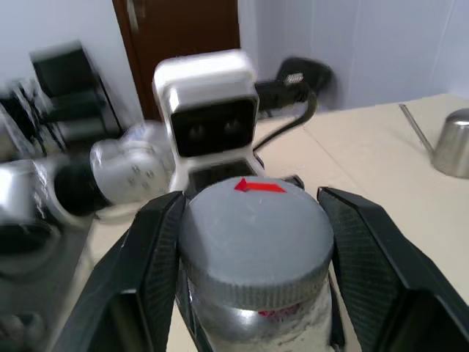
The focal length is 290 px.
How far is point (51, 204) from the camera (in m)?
0.243
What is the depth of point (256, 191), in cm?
9.6
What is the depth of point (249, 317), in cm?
7.6
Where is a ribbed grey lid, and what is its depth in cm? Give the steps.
Location: (256, 247)
Endpoints: (180, 234), (331, 253)
Span in the image = √((331 - 180)² + (253 - 234)²) = 152 px
Actual span ≈ 4.3 cm
Distance = focal length · actual span / span in the image = 290 · 4.3 / 152 = 8.2 cm
